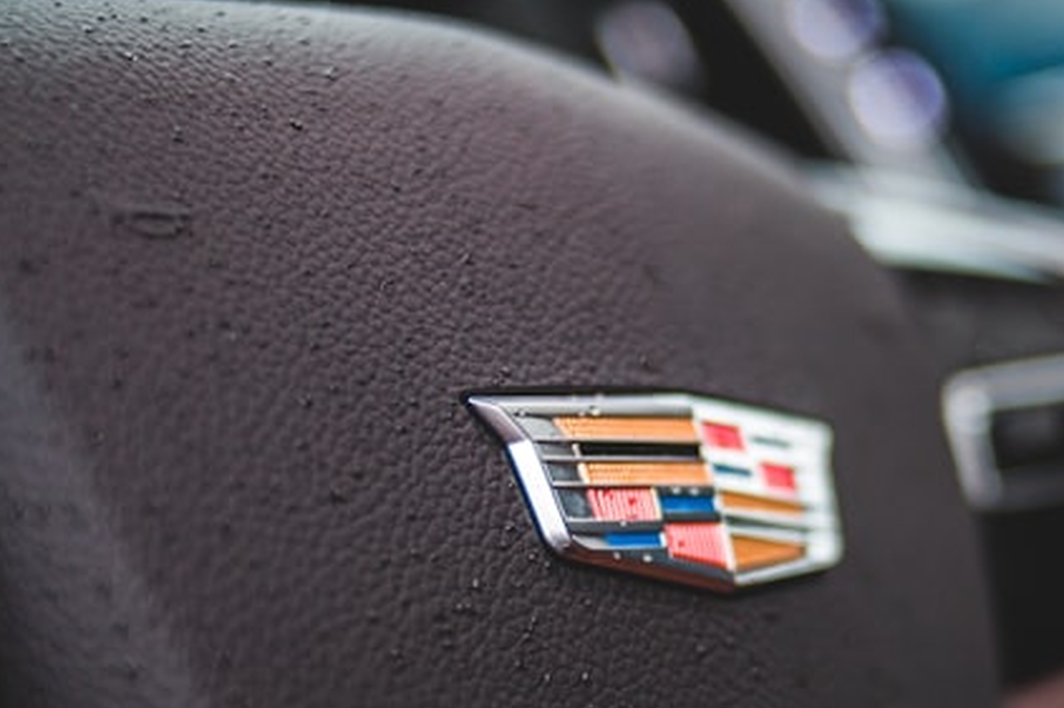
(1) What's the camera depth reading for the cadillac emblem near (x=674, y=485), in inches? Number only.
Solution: 16.5
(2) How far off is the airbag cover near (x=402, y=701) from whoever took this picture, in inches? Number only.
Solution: 15.3
